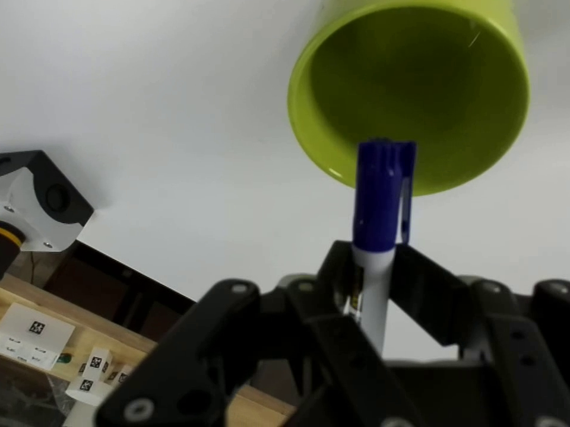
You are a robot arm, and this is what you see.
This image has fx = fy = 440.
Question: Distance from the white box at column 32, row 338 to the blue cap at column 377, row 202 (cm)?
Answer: I'd say 90.5 cm.

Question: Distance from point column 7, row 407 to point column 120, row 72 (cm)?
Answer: I'd say 550.0 cm.

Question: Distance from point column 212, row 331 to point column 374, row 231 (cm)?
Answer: I'd say 6.9 cm.

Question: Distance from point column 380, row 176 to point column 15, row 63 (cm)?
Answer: I'd say 30.1 cm.

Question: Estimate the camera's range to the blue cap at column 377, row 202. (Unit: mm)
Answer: Looks like 144 mm.

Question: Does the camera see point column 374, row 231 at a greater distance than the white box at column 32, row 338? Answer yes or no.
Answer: no

